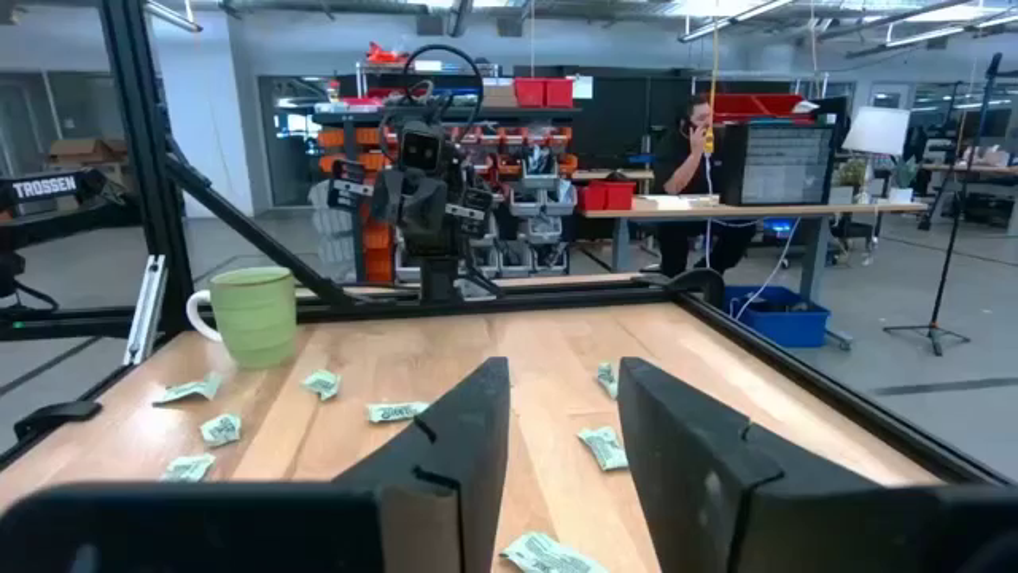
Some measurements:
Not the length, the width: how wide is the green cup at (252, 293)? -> Roughly 12.0 centimeters.
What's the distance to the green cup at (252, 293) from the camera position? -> Its depth is about 54.6 centimeters.
